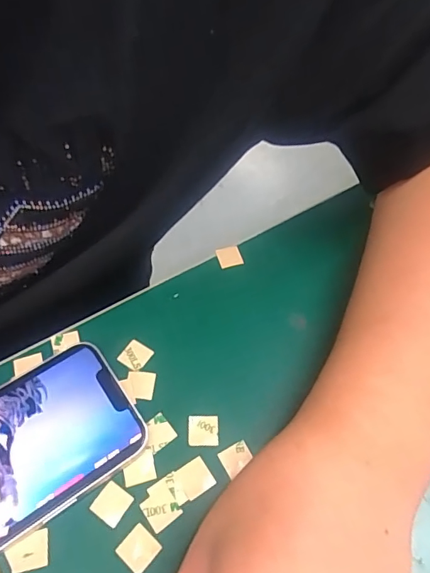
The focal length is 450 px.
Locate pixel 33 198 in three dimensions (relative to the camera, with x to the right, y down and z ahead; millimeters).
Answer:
(-83, -40, 207)

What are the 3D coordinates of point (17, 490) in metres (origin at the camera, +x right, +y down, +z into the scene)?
(-0.091, 0.094, 0.208)

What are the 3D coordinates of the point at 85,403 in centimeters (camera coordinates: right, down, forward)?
(-6.6, 6.0, 23.1)

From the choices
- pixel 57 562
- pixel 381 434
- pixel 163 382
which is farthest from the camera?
pixel 163 382

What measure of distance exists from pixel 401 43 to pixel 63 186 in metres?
0.168

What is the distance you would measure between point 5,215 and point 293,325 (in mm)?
167

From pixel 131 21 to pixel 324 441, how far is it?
0.175m

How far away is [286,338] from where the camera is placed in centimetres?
26.7

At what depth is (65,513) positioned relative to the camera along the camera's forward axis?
0.209 metres

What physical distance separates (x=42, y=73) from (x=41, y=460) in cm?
17.0

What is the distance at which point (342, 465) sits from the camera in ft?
0.550

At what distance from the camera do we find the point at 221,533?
161 millimetres

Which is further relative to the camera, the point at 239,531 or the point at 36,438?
the point at 36,438

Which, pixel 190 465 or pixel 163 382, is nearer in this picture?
pixel 190 465

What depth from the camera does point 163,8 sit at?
17.2cm

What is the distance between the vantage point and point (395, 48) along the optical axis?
0.208m

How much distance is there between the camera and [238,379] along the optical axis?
251 millimetres

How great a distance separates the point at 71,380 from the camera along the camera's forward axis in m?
0.237

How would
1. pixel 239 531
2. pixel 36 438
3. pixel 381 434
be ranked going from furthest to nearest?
pixel 36 438 > pixel 381 434 > pixel 239 531

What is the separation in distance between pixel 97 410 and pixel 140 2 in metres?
0.182

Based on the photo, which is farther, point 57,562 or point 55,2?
point 57,562

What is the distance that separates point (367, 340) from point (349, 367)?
16 mm

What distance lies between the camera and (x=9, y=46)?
6.24 inches
